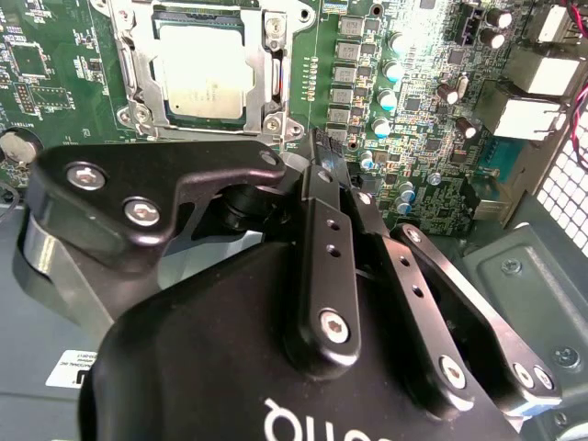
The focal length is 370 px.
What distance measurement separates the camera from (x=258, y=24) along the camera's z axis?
0.17 meters

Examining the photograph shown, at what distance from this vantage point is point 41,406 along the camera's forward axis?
0.460 ft

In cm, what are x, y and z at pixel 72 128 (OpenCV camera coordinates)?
(-12.7, -5.3, 20.9)

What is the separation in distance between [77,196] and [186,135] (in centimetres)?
14.6

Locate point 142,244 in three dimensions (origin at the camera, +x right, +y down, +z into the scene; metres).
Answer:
(-0.028, 0.005, 0.069)

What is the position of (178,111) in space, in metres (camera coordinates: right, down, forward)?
(-0.059, -0.056, 0.191)

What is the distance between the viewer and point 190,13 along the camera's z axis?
166 millimetres

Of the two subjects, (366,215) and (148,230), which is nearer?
(148,230)

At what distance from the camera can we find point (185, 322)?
0.205 feet

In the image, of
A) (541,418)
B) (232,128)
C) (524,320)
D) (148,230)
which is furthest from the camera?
(232,128)

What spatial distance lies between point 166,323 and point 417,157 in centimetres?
18.2

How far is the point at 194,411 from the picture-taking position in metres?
0.05

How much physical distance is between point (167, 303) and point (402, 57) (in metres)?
0.16

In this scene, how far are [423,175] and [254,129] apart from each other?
0.10 m

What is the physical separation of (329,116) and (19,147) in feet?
0.60

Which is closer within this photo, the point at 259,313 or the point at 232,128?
the point at 259,313

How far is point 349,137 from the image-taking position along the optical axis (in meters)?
0.20

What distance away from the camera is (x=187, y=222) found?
0.10 m

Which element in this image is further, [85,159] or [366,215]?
[366,215]

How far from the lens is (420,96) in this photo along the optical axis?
0.615 feet

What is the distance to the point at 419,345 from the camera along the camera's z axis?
0.07 metres

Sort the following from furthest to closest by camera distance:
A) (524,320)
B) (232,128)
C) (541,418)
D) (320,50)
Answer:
(232,128)
(320,50)
(524,320)
(541,418)

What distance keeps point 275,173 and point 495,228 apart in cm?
15.3
